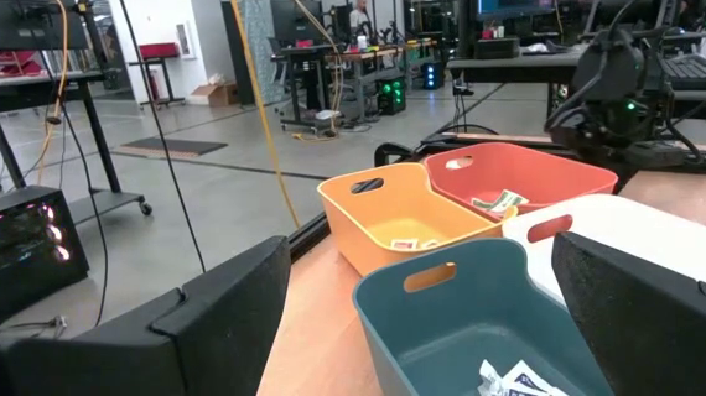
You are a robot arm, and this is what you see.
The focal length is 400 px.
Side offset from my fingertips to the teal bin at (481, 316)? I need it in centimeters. right: 7.4 centimeters
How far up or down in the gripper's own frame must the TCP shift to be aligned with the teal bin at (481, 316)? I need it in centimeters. down: 17.2 centimeters
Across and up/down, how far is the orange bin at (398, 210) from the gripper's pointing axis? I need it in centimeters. right: 1.1 centimeters, down: 17.3 centimeters
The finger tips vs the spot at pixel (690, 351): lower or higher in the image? higher
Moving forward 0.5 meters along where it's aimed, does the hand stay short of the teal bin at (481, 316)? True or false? false
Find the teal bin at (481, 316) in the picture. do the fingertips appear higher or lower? higher
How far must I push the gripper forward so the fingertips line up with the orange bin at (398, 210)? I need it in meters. about 0.399 meters
